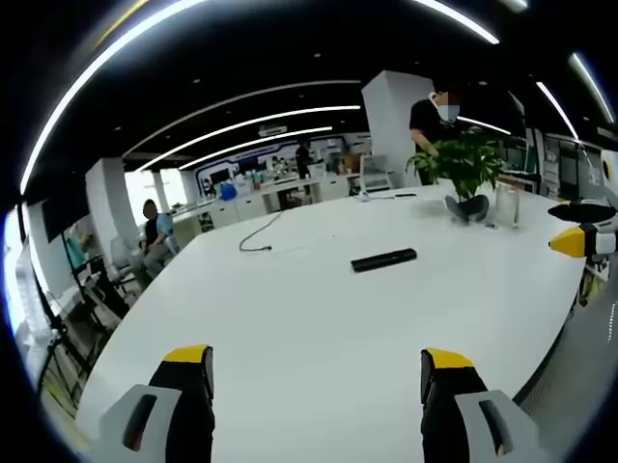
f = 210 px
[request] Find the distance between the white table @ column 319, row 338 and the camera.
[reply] 27.9 cm
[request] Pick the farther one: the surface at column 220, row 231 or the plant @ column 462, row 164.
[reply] The surface at column 220, row 231
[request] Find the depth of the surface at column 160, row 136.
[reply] 286.0 cm
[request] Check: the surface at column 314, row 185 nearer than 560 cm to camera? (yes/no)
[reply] Yes
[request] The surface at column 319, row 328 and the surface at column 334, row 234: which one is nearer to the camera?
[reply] The surface at column 319, row 328
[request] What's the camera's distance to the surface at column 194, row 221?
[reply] 310.1 cm
